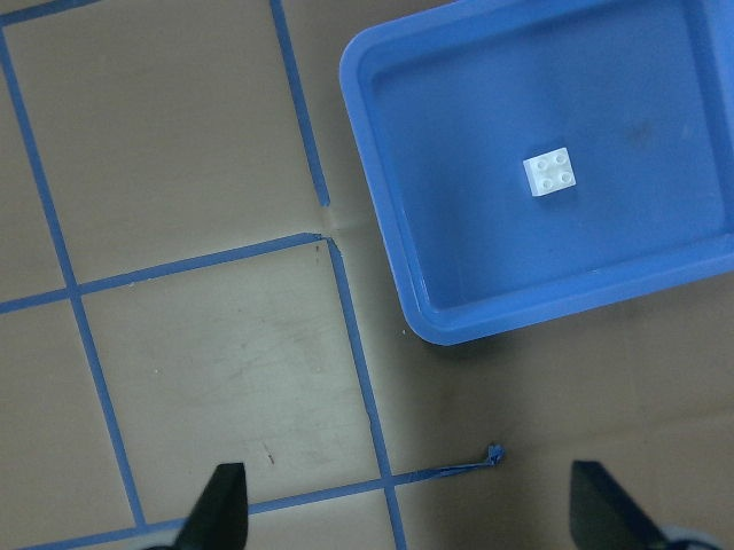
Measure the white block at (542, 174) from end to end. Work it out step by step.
Physical size ≈ 3.6 cm
Endpoints: (527, 179), (570, 166)
Size in pixels = √((570 − 527)² + (179 − 166)²) = 45 px
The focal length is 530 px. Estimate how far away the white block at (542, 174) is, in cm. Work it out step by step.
Distance = focal length × physical size / size in pixels = 530 × 3.6 / 45 = 42.4 cm
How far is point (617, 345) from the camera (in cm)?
47.8
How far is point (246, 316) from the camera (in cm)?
48.1
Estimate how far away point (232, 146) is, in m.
0.463
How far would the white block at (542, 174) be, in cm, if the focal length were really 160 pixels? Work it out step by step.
Distance = focal length × physical size / size in pixels = 160 × 3.6 / 45 = 12.8 cm
